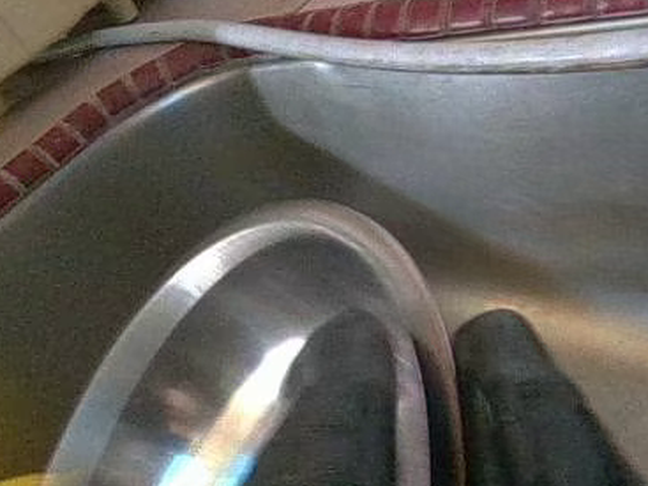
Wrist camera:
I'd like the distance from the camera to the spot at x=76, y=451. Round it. 19 cm or so.
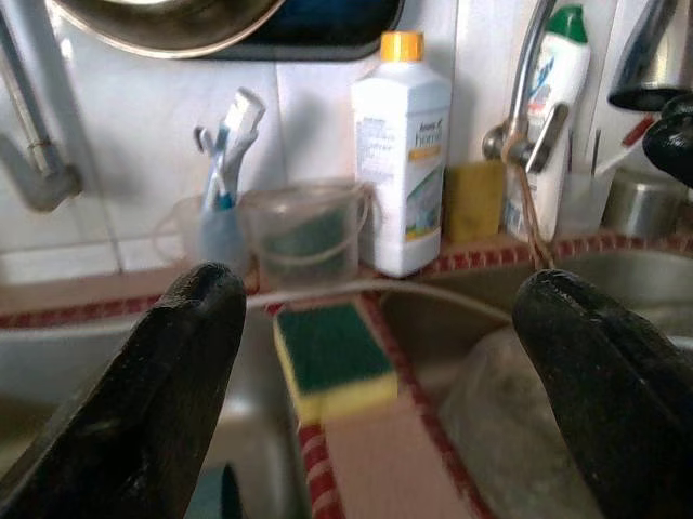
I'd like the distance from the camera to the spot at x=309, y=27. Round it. 38 cm or so.
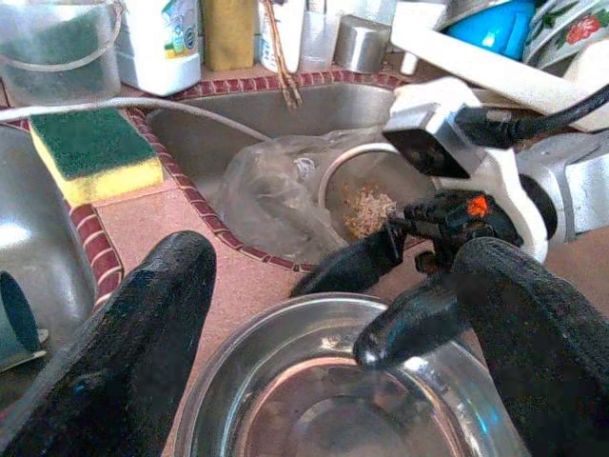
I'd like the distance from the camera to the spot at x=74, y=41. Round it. 33 cm or so.
